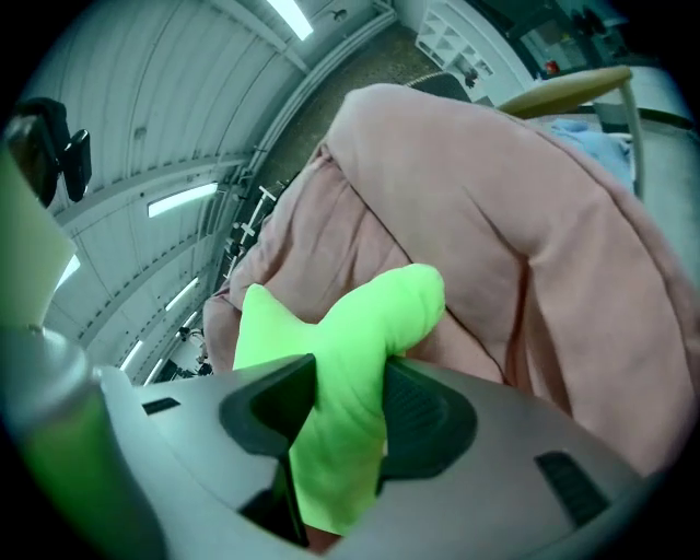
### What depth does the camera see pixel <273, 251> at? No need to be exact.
10 in

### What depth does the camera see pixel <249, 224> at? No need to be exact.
117 in

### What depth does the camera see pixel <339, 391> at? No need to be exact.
3 in

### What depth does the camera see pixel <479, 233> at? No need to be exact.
5 in

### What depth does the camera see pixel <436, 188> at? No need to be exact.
6 in

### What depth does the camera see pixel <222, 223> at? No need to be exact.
128 in

